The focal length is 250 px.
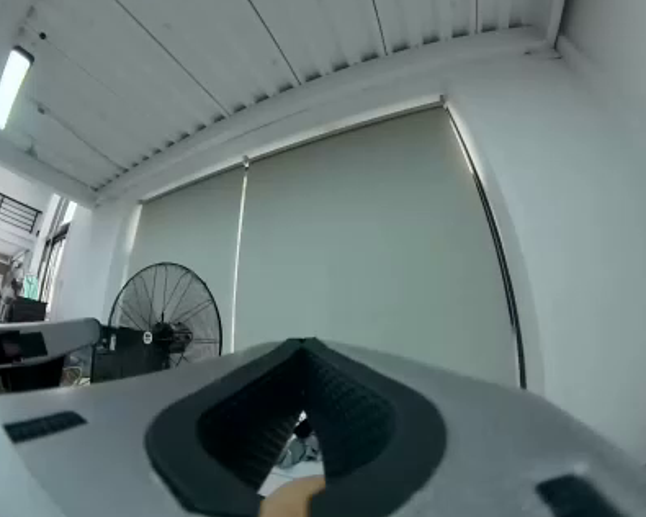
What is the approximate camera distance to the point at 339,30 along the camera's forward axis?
48.79 inches

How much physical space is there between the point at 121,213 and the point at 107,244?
441 mm

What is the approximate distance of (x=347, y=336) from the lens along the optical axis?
4.786ft

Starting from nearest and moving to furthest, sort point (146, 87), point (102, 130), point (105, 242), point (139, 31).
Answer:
point (139, 31)
point (146, 87)
point (102, 130)
point (105, 242)

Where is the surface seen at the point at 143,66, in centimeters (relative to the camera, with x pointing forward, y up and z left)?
(124.6, 144.5, 139.2)

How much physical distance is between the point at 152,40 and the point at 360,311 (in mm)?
2338

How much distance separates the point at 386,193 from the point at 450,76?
0.98 m

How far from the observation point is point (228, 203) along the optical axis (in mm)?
2038

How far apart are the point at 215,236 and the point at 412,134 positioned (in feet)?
5.88

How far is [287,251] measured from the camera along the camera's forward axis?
172.2 cm

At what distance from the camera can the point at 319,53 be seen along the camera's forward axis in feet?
4.62

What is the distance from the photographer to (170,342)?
1.14 m

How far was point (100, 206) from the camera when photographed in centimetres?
281.1

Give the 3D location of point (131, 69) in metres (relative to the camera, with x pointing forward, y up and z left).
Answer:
(1.241, 1.439, 1.507)

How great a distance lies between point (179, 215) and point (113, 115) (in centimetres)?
122.7

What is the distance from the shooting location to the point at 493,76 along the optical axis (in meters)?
1.22

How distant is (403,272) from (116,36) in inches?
100.69

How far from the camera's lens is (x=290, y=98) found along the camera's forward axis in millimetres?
1683

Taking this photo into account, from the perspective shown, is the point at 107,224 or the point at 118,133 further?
the point at 107,224

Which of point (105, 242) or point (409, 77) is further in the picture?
point (105, 242)

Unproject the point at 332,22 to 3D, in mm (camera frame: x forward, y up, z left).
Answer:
(1178, 1543, -97)

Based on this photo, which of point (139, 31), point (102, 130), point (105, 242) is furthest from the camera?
point (105, 242)

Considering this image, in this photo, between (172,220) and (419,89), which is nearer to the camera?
(419,89)
